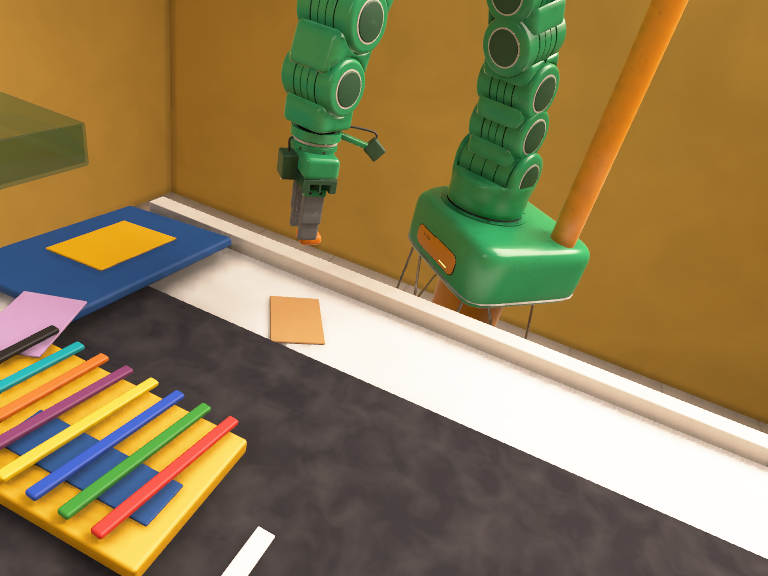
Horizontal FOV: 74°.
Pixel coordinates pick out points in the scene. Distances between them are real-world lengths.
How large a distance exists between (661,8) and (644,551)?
0.789 metres

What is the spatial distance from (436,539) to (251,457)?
0.782ft

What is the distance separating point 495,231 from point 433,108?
4.064 feet

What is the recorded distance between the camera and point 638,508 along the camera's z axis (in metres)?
0.681

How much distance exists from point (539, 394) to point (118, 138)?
7.299ft

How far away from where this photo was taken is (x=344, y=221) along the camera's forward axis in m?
2.454

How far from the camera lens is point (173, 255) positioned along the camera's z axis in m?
0.902

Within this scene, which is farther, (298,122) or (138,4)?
(138,4)

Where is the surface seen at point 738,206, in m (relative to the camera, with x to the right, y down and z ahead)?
(1.275, -0.293, 1.833)

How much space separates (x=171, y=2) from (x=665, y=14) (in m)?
2.207

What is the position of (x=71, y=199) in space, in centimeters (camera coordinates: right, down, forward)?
(-134.2, -38.0, 218.9)

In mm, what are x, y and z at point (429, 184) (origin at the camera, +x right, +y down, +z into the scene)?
(198, -450, 2218)

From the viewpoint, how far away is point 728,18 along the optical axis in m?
1.619

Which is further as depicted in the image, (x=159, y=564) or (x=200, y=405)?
(x=200, y=405)

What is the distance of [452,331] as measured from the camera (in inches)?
36.65

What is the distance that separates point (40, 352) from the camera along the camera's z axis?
65.1 centimetres

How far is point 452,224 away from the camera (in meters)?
1.014

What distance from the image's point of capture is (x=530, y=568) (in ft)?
1.888

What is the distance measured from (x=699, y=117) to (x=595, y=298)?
77.8 cm

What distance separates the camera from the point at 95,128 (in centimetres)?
217.0

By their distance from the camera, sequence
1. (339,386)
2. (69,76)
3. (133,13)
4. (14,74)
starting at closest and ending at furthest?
(339,386) < (14,74) < (69,76) < (133,13)

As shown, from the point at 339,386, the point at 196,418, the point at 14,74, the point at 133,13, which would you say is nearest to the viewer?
the point at 196,418
